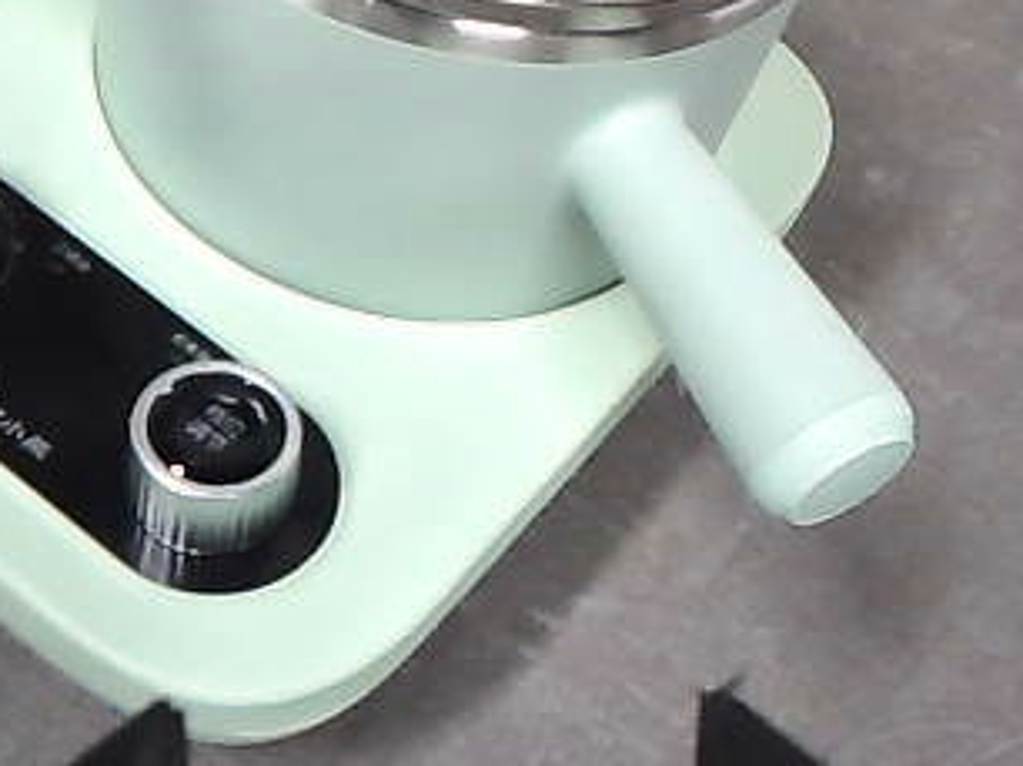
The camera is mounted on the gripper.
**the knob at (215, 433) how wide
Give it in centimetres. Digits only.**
3.1

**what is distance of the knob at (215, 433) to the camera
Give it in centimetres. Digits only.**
28.7

